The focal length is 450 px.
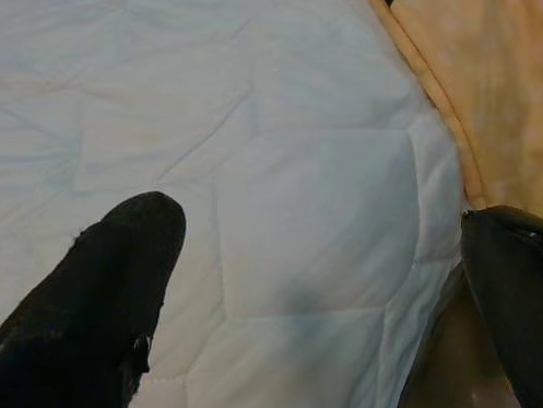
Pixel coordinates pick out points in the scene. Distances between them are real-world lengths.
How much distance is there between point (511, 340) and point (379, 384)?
0.196 m

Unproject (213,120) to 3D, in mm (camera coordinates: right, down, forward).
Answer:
(-34, -49, 263)

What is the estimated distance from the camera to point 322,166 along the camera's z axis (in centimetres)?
24.0

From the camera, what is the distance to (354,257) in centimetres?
22.8

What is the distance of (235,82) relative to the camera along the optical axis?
270mm

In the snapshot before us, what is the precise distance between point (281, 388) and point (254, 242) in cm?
7.0

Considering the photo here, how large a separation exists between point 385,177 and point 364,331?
8.2 centimetres

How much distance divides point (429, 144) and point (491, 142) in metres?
0.048

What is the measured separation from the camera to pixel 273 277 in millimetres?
224

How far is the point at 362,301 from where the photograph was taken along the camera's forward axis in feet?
0.760

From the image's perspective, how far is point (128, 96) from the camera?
0.941ft

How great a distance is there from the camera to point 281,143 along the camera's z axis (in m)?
0.248

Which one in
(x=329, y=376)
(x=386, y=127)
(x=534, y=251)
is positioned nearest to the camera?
(x=534, y=251)

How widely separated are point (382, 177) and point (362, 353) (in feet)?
0.303

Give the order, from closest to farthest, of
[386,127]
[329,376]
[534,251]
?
[534,251] → [329,376] → [386,127]

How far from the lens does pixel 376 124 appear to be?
9.69 inches

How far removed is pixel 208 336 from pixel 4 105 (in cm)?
22.7

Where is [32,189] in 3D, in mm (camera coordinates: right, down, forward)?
(-146, -9, 274)

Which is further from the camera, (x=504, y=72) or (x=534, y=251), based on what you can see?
(x=504, y=72)

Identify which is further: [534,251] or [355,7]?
[355,7]

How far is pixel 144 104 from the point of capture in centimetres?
28.1

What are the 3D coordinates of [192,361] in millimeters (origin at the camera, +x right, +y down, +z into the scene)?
(-37, 74, 215)

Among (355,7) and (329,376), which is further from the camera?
(355,7)
